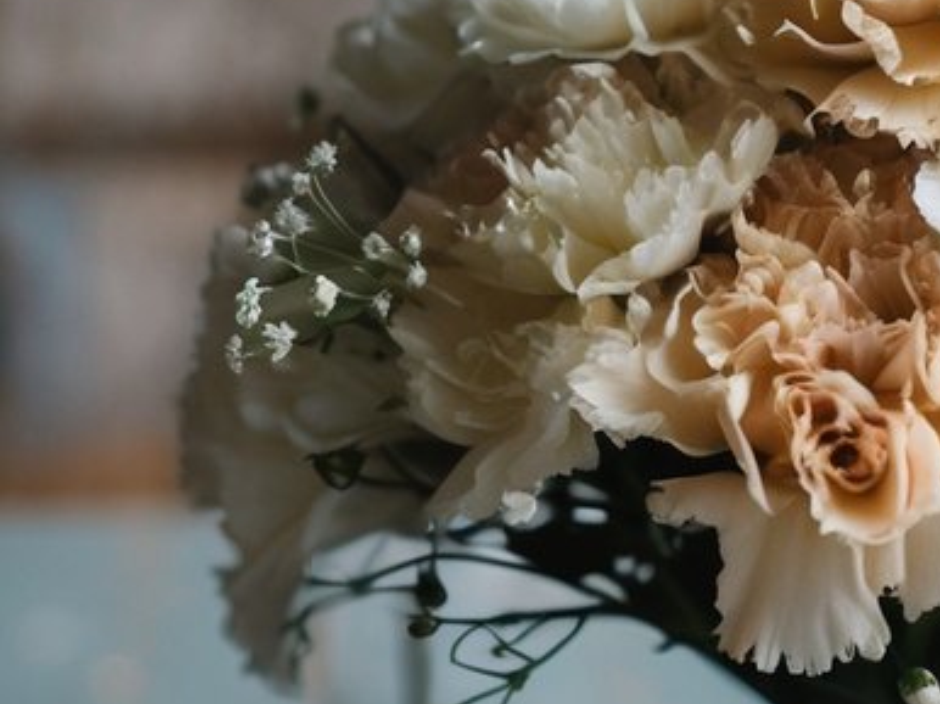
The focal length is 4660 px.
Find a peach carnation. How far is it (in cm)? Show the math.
Position in the image: (824, 415)
Endpoints: (795, 159), (853, 656)
Apparent span = sqrt((853 - 795)**2 + (656 - 159)**2) = 500 px
Actual span ~ 6.8 cm
Distance from the camera = focal length * actual span / apparent span = 4660 * 6.8 / 500 = 63.4 cm
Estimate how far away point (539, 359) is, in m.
0.642
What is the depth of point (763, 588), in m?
0.633
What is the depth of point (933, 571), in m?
0.632
